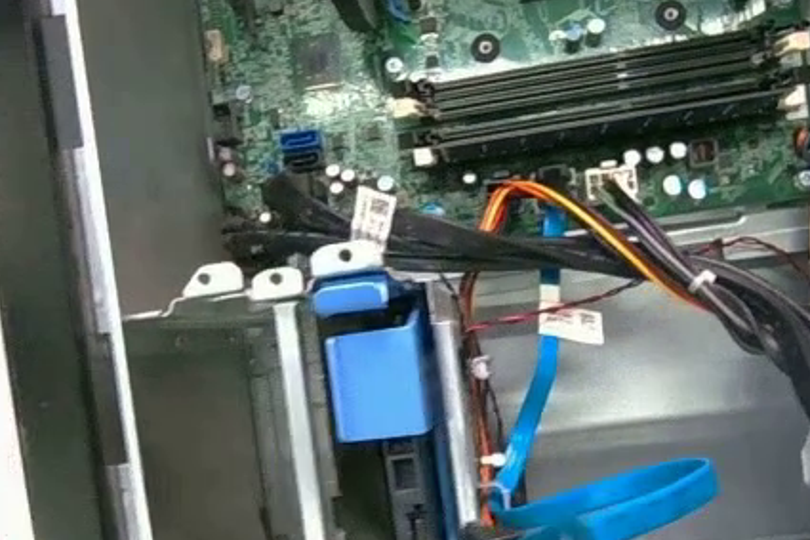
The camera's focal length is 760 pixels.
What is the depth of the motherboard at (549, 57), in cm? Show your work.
Actual size ≈ 24.3 cm
Opposite edges: (206, 57), (805, 57)
Size in the image = 805 − 206 = 599 px
Depth = focal length × actual size / size in the image = 760 × 24.3 / 599 = 30.8 cm
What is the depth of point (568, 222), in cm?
27.6
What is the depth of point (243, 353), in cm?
34.4
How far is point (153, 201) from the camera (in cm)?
25.0
